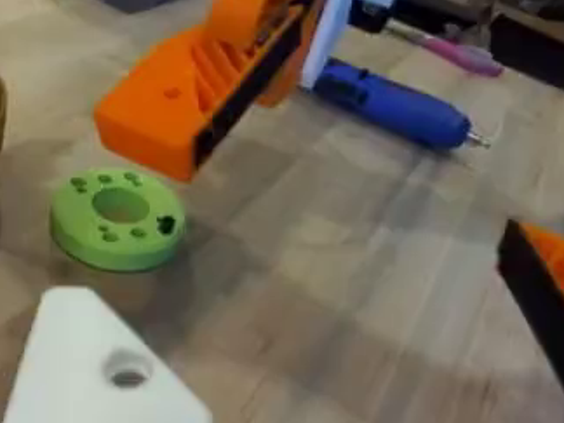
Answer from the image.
I'm trying to tell which is farther from the camera, the lime-green disc at <119, 220> or the bare white holder at <91, 420>.
(A) the bare white holder (B) the lime-green disc
=> (B)
How far into the scene is the spot at pixel <107, 68>, counting from the camera?
(A) 35.6 centimeters (B) 58.9 centimeters (C) 97.4 centimeters
=> (B)
Let me know the depth of the spot at pixel <436, 352>.
(A) 19.8 centimeters (B) 90.0 centimeters (C) 42.2 centimeters
=> (C)
What's the z-distance of the spot at pixel <6, 355> from the camera?
(A) 21.9 centimeters (B) 31.1 centimeters (C) 44.2 centimeters (D) 62.8 centimeters
=> (B)
